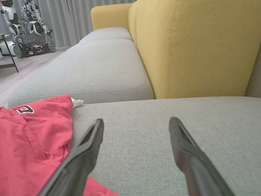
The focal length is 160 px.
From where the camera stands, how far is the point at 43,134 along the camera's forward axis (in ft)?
0.828

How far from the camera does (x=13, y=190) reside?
0.184 meters

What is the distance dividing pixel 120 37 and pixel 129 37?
117 millimetres

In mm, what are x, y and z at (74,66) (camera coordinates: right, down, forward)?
(-252, -144, 761)

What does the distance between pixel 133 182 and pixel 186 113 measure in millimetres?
200

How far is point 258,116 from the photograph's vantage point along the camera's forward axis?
0.324 meters

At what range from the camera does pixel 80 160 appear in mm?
75

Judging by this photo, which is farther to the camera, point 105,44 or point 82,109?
point 105,44

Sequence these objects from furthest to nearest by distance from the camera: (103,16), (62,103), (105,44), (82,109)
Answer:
(103,16), (105,44), (82,109), (62,103)

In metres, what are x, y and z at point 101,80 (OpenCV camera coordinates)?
(-0.109, -0.064, 0.625)

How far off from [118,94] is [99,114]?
0.230 metres

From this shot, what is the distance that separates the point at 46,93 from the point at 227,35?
61.3 centimetres

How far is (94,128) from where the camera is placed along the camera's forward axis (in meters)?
0.097

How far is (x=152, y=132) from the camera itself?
291mm

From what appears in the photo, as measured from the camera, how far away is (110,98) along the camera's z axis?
58.7cm

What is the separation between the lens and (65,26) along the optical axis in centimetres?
341.3

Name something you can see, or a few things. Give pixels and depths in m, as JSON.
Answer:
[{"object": "jersey", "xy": [17, 149], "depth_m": 0.211}, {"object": "mustard-yellow upholstered backrest", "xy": [200, 37], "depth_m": 0.461}]

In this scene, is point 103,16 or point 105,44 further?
point 103,16
